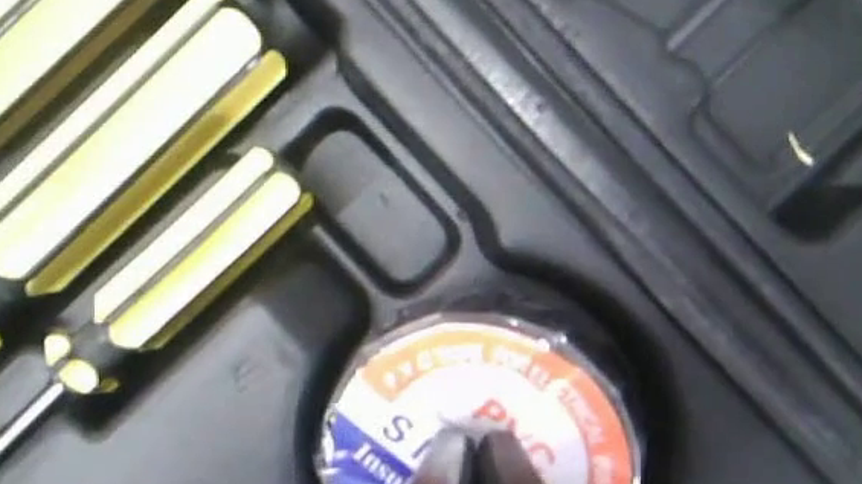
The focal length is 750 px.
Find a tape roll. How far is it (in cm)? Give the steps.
Position in the image: (478, 367)
Opposite edges: (326, 412), (638, 431)
Size in the image = √((638 − 326)² + (431 − 412)²) = 313 px
Actual size ≈ 4.9 cm
Depth = focal length × actual size / size in the image = 750 × 4.9 / 313 = 11.7 cm
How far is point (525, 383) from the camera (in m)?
0.116
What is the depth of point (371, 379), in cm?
11.9
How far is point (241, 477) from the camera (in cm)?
12.9
